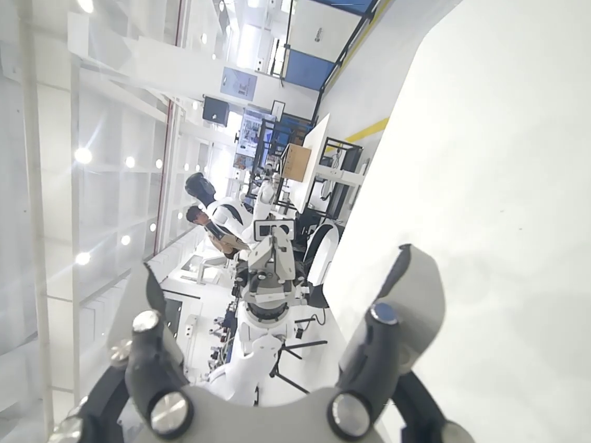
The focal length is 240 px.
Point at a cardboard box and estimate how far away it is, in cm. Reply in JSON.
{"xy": [296, 155], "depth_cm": 158.2}
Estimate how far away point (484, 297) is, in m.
0.226
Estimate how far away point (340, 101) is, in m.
3.391
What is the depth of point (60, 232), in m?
2.962
